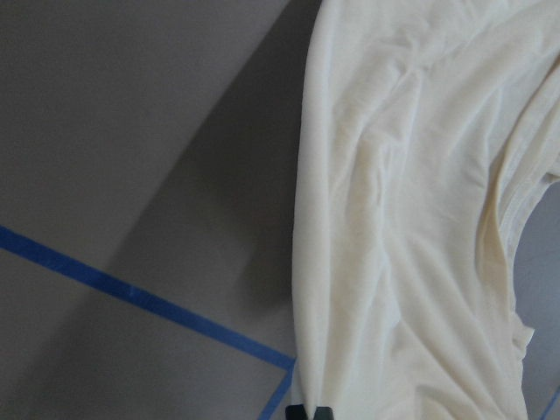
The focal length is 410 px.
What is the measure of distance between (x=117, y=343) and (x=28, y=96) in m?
0.136

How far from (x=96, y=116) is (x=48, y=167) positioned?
34 millimetres

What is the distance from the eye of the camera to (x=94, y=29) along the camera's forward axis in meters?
0.193

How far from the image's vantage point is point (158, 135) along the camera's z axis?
0.218 metres

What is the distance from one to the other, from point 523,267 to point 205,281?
310 mm

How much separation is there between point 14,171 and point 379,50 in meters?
0.214

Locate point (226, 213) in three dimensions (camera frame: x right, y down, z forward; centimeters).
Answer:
(-3.2, 0.1, 24.1)

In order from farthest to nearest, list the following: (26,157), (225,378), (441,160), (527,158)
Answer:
(527,158), (441,160), (225,378), (26,157)

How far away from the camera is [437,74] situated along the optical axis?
0.283 meters

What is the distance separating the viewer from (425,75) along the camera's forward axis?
10.90 inches

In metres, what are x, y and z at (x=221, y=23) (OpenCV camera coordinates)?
(-0.032, -0.102, 0.219)

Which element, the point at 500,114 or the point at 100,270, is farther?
the point at 500,114

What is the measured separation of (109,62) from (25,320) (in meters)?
0.137

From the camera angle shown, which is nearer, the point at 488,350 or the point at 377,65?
the point at 377,65

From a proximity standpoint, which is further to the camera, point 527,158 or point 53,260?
point 527,158

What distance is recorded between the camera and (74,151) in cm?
20.1

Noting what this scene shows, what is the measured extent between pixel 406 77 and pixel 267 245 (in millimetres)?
143

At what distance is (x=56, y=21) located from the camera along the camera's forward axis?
185 mm

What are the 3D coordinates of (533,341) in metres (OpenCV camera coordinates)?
(0.263, 0.135, 0.422)

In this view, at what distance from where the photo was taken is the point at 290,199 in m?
0.256

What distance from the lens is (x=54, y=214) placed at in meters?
0.202

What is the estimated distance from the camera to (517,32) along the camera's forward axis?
0.310 meters

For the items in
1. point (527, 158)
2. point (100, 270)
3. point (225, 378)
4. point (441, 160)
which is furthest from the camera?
point (527, 158)
